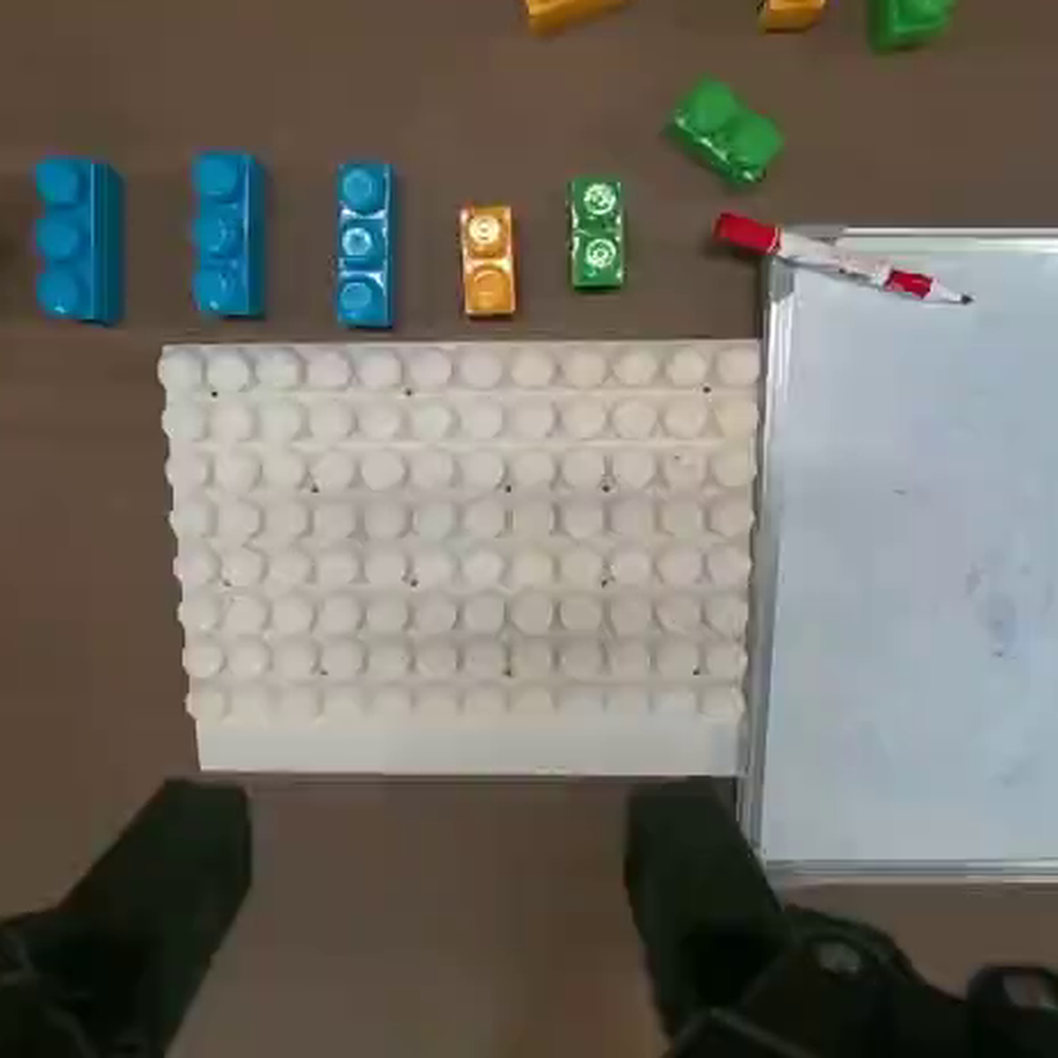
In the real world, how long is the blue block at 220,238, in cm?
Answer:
9.2cm.
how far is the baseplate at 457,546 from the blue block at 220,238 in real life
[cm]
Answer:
23.4cm.
